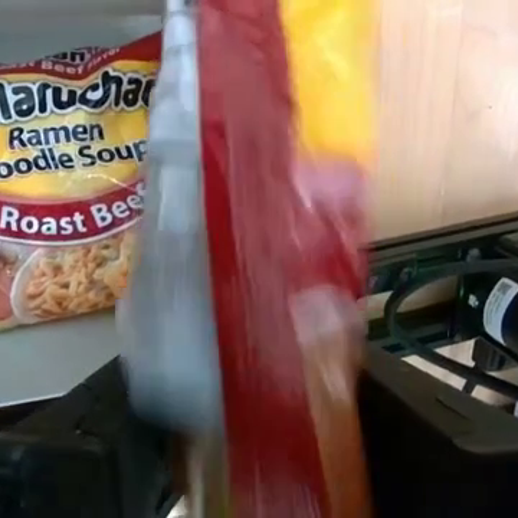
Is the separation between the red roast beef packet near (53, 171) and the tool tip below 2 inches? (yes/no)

no

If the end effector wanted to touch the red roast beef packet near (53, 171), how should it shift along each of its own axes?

2.6 inches to the left; 1.0 inches up; 3.3 inches forward

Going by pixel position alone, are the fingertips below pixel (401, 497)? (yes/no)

no

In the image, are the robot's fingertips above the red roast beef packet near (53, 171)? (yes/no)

no

